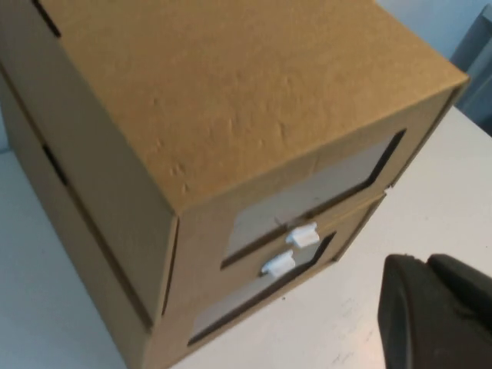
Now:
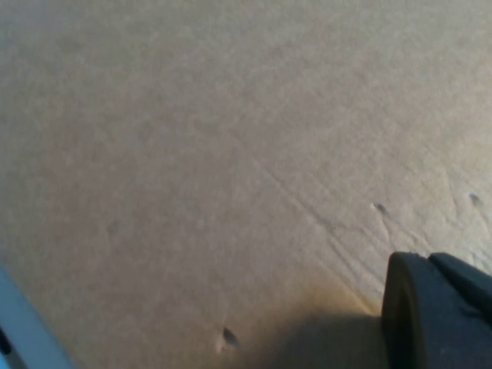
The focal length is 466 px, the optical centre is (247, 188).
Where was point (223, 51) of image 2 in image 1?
out of view
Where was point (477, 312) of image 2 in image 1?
on the gripper
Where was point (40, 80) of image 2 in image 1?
out of view
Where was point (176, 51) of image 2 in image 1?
out of view
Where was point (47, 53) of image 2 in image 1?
out of view
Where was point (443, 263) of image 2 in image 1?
on the gripper
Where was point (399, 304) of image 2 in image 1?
on the gripper
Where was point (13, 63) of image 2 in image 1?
out of view
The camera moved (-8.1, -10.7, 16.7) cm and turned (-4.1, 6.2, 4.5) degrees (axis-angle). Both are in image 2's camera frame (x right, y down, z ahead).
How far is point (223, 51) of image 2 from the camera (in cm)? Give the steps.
Match in image 1: out of view, so can't triangulate
Depth by eye ≈ 13.4 cm
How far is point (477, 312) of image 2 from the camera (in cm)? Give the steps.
Match in image 1: it moves with the camera, so can't triangulate
Depth by eye ≈ 8.6 cm
